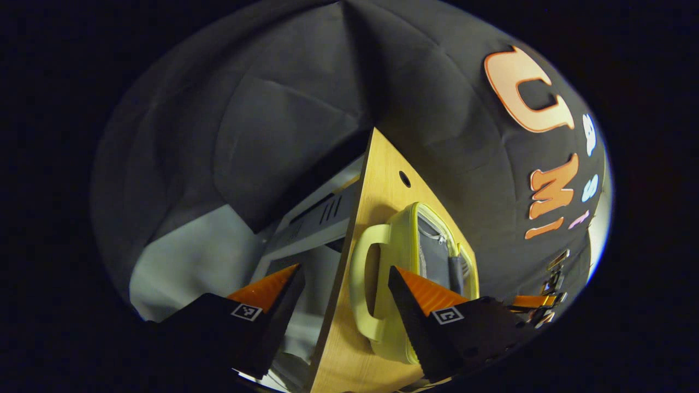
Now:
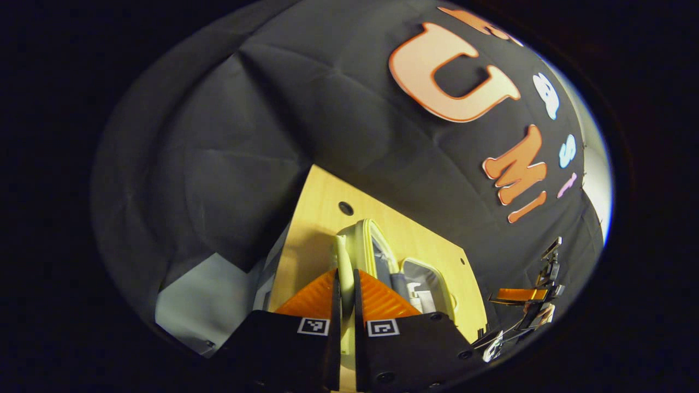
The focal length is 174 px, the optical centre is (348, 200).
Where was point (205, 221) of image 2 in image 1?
[229, 165]
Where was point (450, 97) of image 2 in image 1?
[526, 107]
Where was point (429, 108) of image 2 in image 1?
[509, 109]
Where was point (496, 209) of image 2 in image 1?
[521, 221]
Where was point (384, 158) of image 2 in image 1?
[453, 140]
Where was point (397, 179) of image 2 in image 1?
[456, 164]
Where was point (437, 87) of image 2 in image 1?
[518, 95]
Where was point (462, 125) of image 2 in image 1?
[529, 134]
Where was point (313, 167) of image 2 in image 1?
[375, 131]
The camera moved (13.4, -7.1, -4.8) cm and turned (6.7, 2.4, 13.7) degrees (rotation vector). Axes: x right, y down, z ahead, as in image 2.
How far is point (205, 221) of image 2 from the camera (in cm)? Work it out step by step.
Match in image 1: (229, 165)
Lens distortion: too large to triangulate
Estimated depth ≈ 51.0 cm
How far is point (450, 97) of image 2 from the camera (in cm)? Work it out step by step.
Match in image 1: (526, 107)
Lens distortion: too large to triangulate
Estimated depth ≈ 32.1 cm
